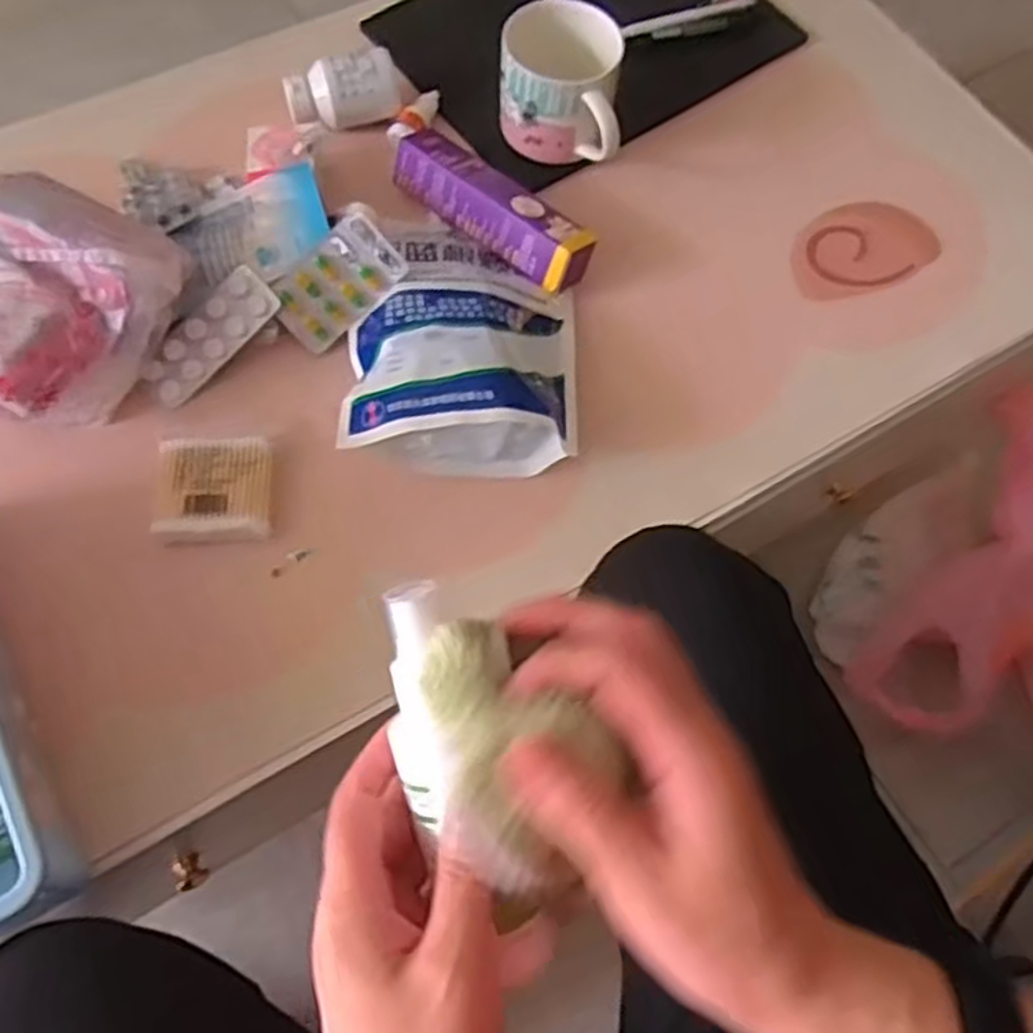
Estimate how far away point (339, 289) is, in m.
0.66
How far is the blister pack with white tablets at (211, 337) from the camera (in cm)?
65.9
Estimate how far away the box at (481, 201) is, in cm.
71.0
